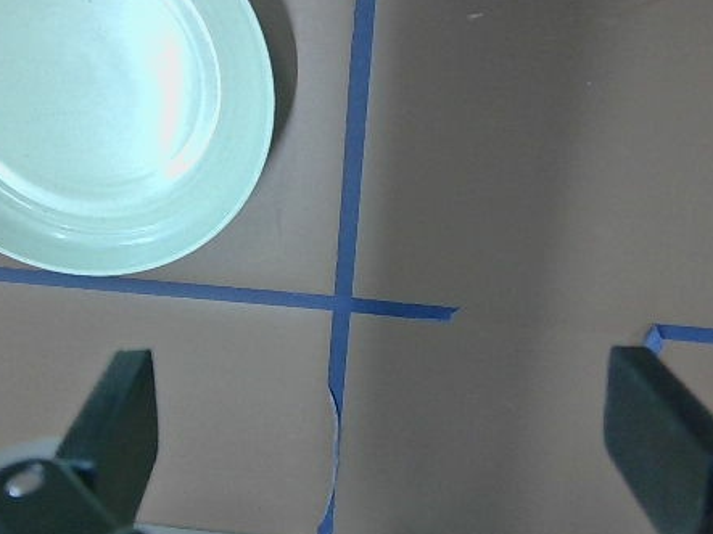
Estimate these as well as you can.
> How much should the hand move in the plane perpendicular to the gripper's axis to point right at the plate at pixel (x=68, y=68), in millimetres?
Left 142 millimetres / up 50 millimetres
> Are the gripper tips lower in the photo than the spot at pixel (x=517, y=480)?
No
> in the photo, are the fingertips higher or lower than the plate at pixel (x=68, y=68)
Lower
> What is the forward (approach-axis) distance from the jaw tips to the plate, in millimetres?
221 millimetres
